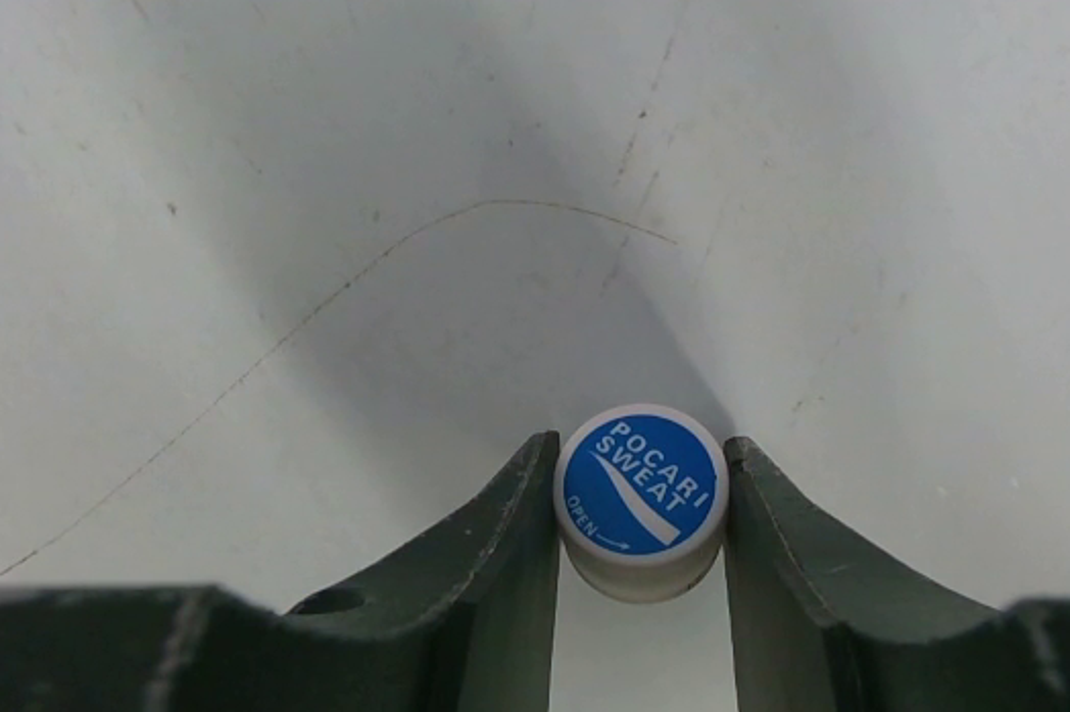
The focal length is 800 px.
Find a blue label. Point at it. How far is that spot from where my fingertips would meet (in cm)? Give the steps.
Where the fingertips would meet: pixel (643, 456), depth ≈ 14.9 cm
Blue label: pixel (638, 478), depth ≈ 12.7 cm
Ahead = object depth - fingertip depth = 12.7 - 14.9 = -2.2 cm
Right of the fingertips ≈ -0.1 cm
Down from the fingertips ≈ 0.1 cm
Distance = √(ahead² + right² + down²) = √((-2.2)² + (-0.1)² + 0.1²) = 2.2 cm
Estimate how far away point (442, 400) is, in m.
0.15
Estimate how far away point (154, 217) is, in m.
0.14
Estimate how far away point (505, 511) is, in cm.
10.6
